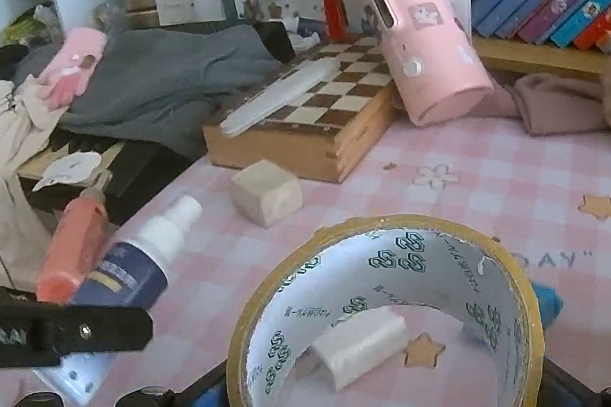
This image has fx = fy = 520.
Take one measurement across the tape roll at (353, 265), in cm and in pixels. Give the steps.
True span ~ 7.0 cm
Opposite edges: (227, 360), (542, 360)
Span in pixels = 542 - 227 = 315 px
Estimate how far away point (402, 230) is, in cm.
13.3
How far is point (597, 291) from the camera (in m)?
0.320
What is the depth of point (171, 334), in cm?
31.8
